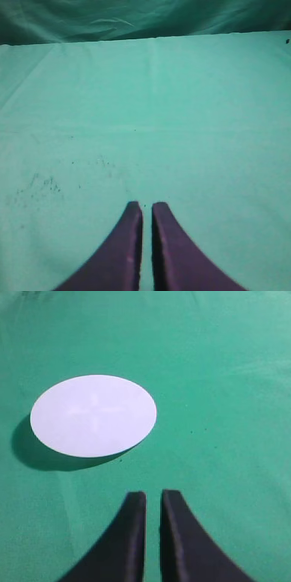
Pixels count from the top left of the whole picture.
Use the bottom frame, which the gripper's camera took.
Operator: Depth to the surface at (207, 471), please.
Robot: Roughly 11.4 inches from the viewpoint.
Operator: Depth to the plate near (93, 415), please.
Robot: Roughly 13.6 inches from the viewpoint.
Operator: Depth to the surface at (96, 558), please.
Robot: Roughly 3.1 inches from the viewpoint.
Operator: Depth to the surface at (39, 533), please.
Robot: Roughly 10.5 inches from the viewpoint.
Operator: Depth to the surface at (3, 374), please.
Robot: Roughly 17.3 inches from the viewpoint.
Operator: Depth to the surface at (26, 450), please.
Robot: Roughly 13.2 inches from the viewpoint.
